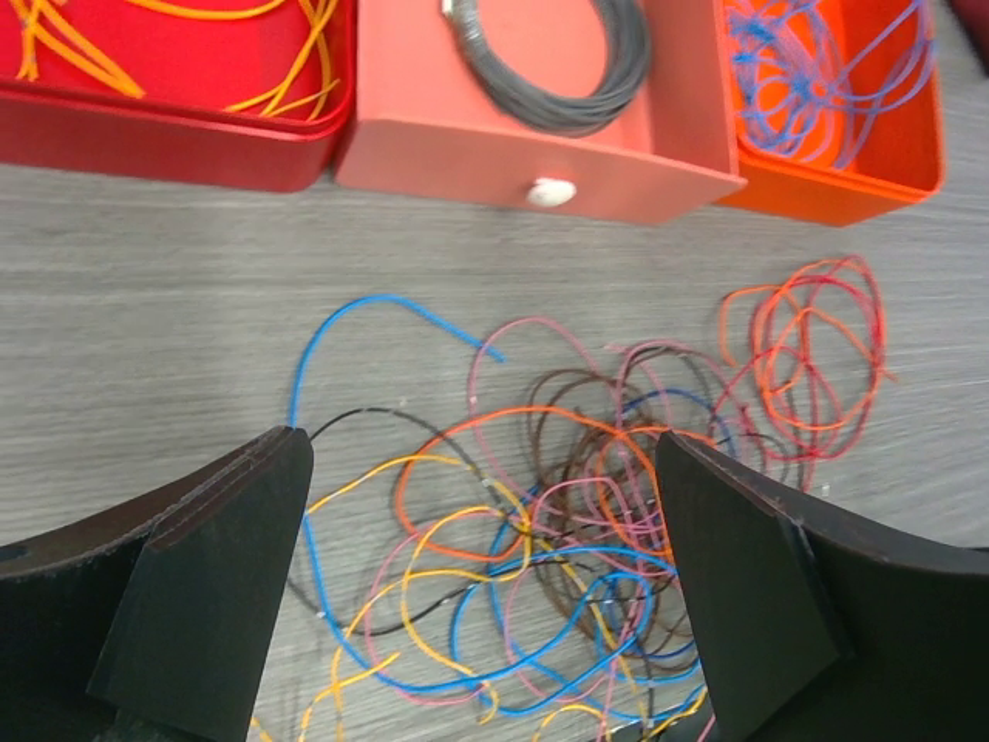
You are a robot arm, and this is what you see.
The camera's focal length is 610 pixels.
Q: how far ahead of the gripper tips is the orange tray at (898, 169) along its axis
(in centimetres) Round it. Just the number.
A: 28
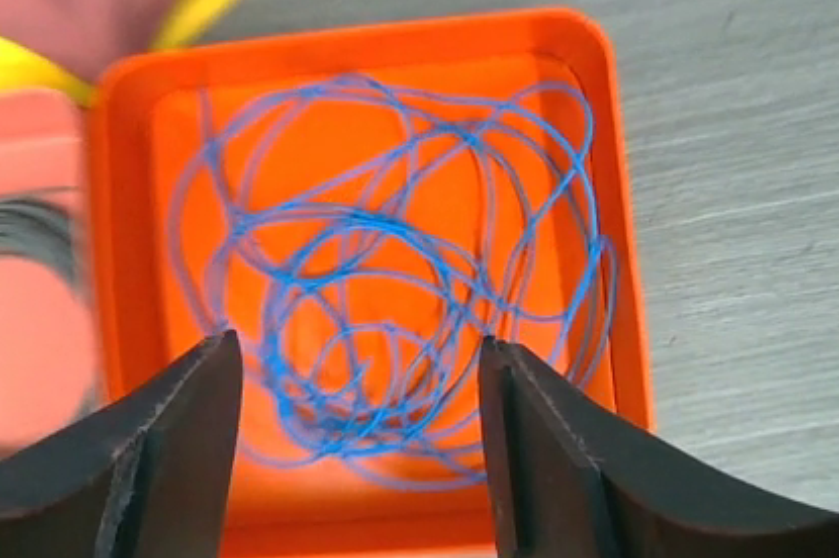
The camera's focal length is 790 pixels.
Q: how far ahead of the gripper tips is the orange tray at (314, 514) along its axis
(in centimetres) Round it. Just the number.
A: 5
